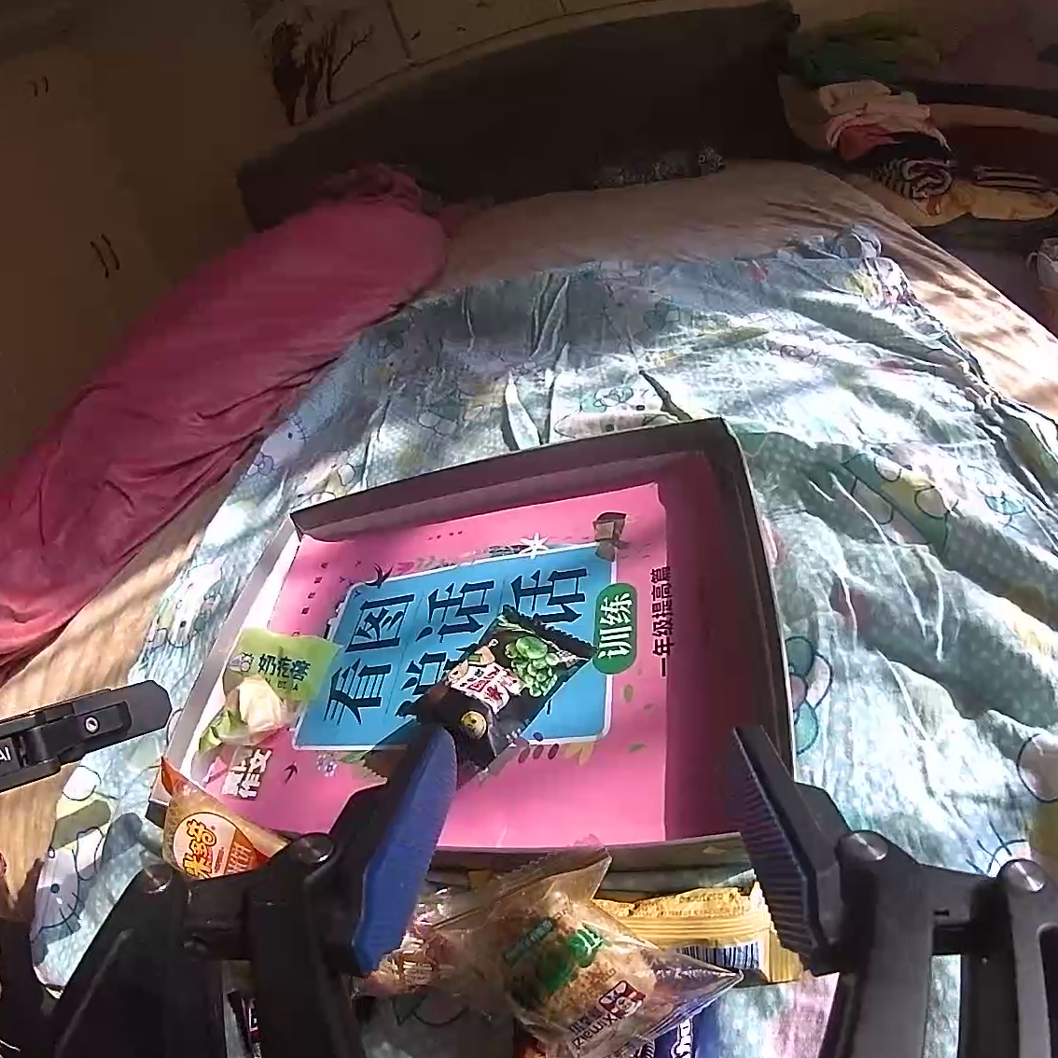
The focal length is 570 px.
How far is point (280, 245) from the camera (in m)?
0.696
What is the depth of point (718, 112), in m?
1.319
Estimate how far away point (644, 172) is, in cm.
136.5
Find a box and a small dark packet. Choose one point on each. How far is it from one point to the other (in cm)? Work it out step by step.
Box: at (628, 537), depth ≈ 29.5 cm
Small dark packet: at (488, 698), depth ≈ 21.8 cm
Gap across the image ≈ 9.0 cm
Depth gap = 29.5 - 21.8 = 7.7 cm
Distance = sqrt(gap across the image^2 + depth gap^2) = sqrt(9.0^2 + 7.7^2) = 11.8 cm
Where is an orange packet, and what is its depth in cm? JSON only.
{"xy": [208, 841], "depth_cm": 16.3}
